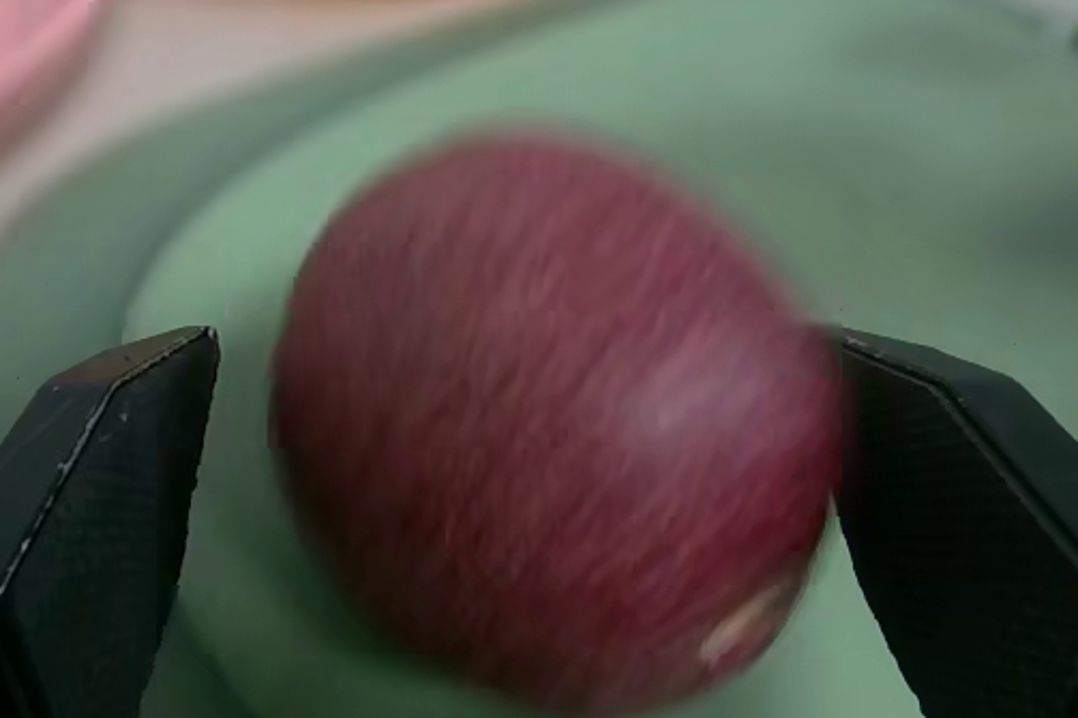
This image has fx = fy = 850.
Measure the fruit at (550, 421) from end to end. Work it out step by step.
Physical span ~ 5.6 cm
Endpoints: (285, 324), (824, 522)
Span in the image = sqrt((824 - 285)**2 + (522 - 324)**2) = 574 px
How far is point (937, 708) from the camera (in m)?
0.072
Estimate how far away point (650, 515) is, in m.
0.071
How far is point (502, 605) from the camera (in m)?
0.072
